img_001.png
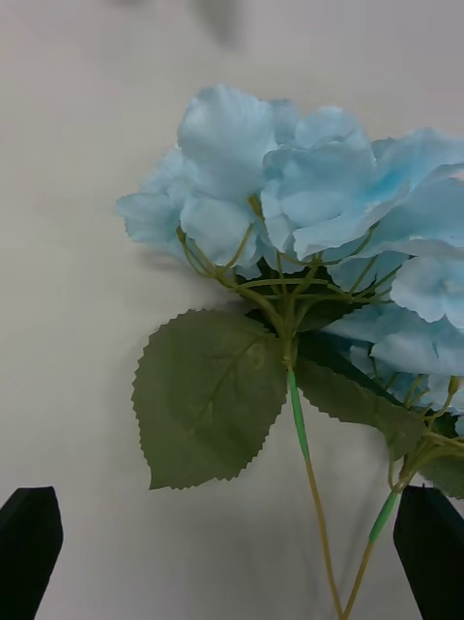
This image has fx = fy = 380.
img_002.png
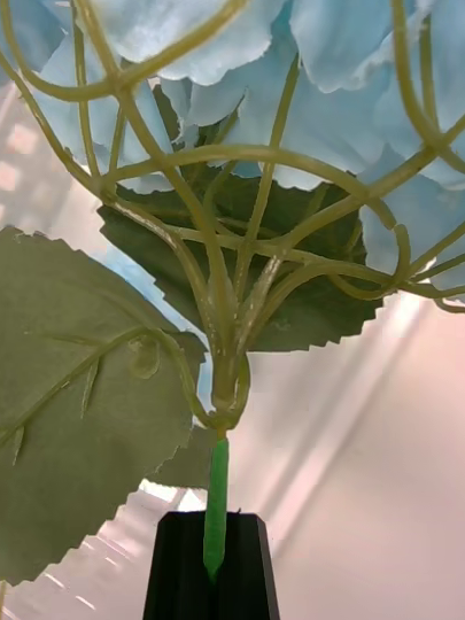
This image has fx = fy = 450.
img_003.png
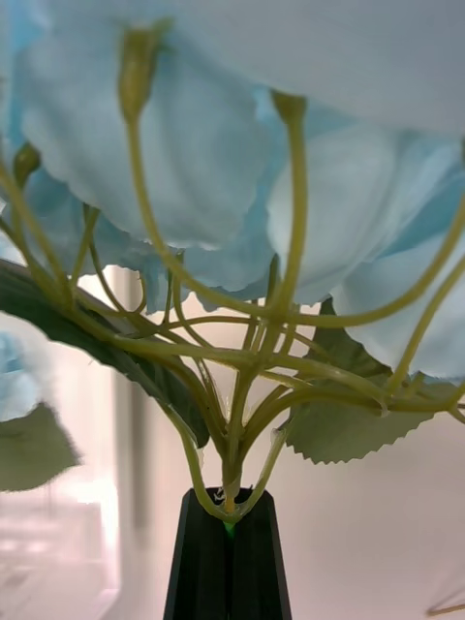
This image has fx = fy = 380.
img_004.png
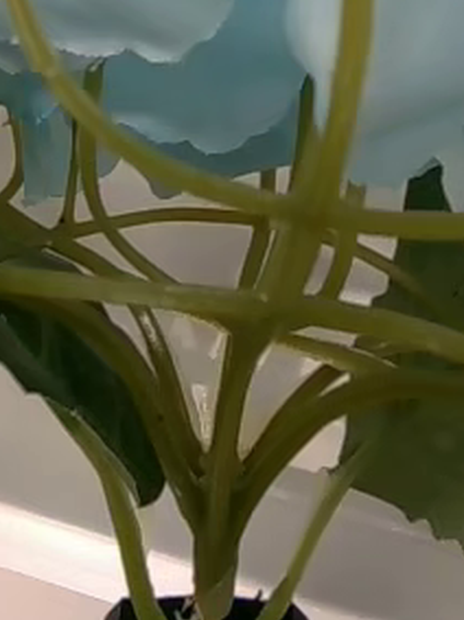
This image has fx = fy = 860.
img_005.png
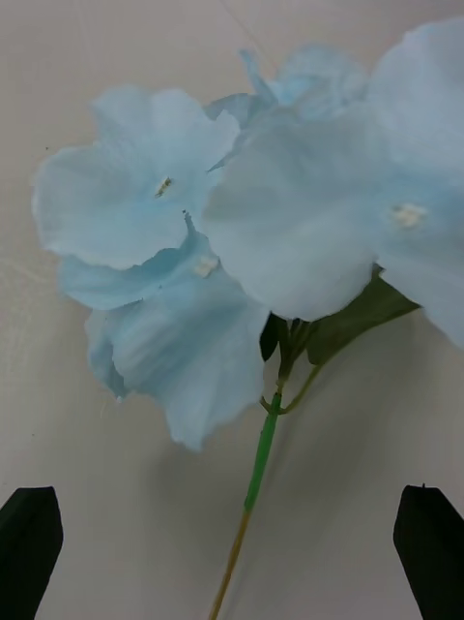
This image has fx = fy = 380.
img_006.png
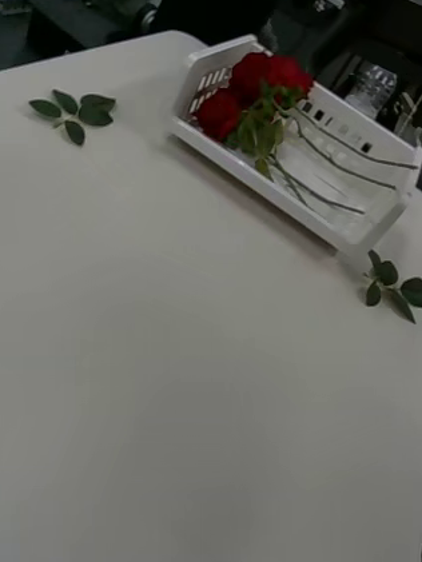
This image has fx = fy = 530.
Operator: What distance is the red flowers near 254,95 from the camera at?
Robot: about 79.2 centimetres
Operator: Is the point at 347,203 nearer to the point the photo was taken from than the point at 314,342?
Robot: no
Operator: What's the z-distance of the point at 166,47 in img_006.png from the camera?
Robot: about 98.1 centimetres
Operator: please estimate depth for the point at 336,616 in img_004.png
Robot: about 30.0 centimetres
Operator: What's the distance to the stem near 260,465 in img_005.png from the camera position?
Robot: about 17.3 centimetres
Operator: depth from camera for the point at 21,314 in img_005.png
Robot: about 16.0 centimetres
